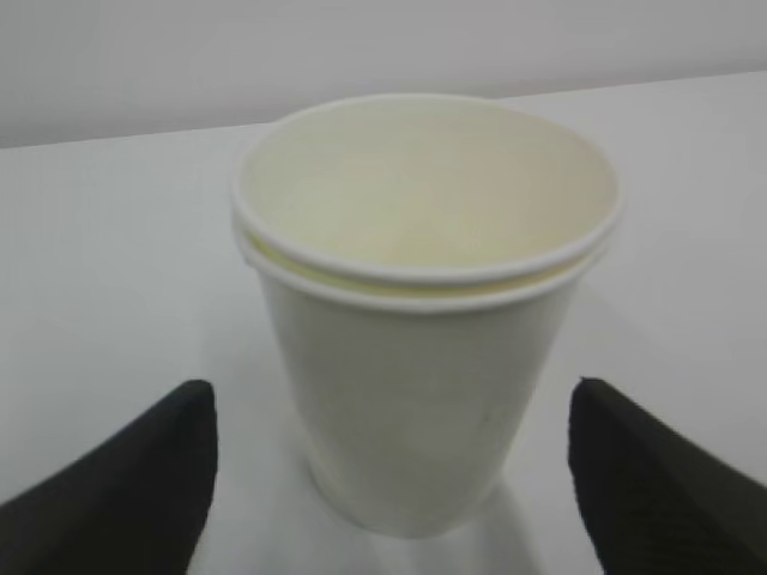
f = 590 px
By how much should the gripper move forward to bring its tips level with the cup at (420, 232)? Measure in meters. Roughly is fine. About 0.04m.
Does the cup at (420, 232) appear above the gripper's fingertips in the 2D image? Yes.
